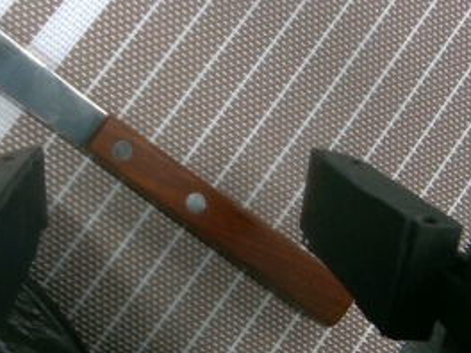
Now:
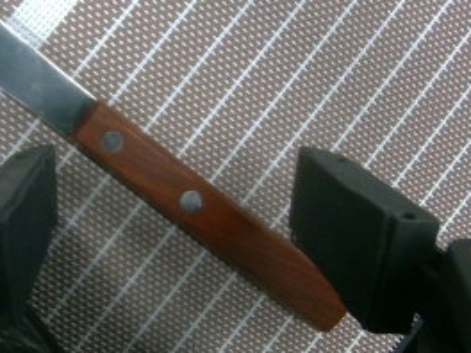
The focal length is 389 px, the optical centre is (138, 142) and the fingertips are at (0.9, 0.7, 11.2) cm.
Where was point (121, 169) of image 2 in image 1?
[131, 175]
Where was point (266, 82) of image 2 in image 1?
[261, 94]
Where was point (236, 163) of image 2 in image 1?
[237, 168]
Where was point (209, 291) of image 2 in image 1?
[218, 290]
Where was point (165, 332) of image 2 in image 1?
[177, 331]
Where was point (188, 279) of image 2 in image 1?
[197, 278]
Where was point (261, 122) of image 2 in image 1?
[258, 129]
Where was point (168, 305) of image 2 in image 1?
[180, 305]
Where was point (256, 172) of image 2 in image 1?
[255, 176]
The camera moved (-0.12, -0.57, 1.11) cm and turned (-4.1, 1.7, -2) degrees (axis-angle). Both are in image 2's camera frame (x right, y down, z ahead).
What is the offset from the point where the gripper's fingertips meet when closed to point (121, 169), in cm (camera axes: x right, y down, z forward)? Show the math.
In image 1: (131, 175)
Lens distortion: small
With the camera's turn undone = (131, 175) rotated by (4.1, -1.7, 2) degrees = (119, 147)
Shift in y = 147 − 169 = -22 px
Pixels from centre = 147 − 142 = 5 px
Depth = (focal length × move down − pixels from centre × move ahead) / shift = (389 × (-0.57) − 5 × 1.11) / (-22) = (-221.73 − 5.55) / (-22) = -227.28 / (-22) = 10.3 cm
Right of the camera = (x − centre x) × depth / focal length = (121 − 138) × 10.3 / 389 = -0.5 cm
Down from the camera = (y − centre y) × depth / focal length = (169 − 142) × 10.3 / 389 = 0.7 cm
Offset = (right, down, depth) − fingertips = (-0.5, 0.7, 10.3) − (0.9, 0.7, 11.2) = (-1.4, 0.0, -0.9) cm
Between the fingers? yes
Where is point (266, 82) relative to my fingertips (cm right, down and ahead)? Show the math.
In image 1: (261, 94)
Lens distortion: small
With the camera's turn undone = (261, 94) rotated by (4.1, -1.7, 2) degrees = (252, 70)
Shift in x = 252 − 266 = -14 px
Pixels from centre = 252 − 138 = 114 px
Depth = (focal length × move right − pixels from centre × move ahead) / shift = (389 × (-0.12) − 114 × 1.11) / (-14) = (-46.68 − 126.54) / (-14) = -173.22 / (-14) = 12.4 cm
Right of the camera = (x − centre x) × depth / focal length = (266 − 138) × 12.4 / 389 = 4.1 cm
Down from the camera = (y − centre y) × depth / focal length = (82 − 142) × 12.4 / 389 = -1.9 cm
Offset = (right, down, depth) − fingertips = (4.1, -1.9, 12.4) − (0.9, 0.7, 11.2) = (3.2, -2.6, 1.2) cm
Between the fingers? no
